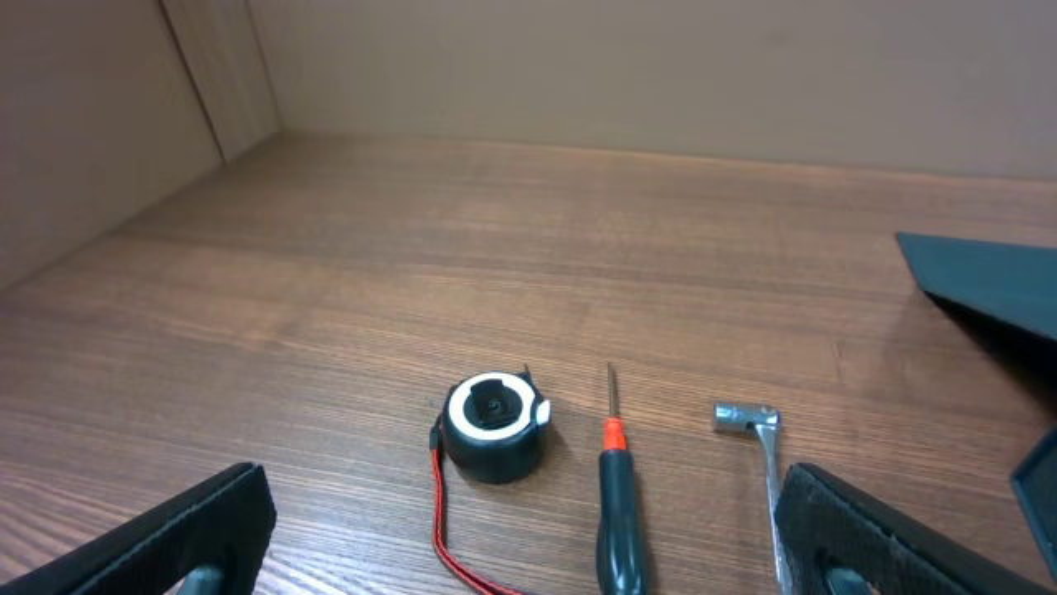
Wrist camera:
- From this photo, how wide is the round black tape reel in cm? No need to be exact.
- ~5 centimetres.
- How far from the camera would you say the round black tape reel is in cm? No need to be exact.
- ~27 centimetres.
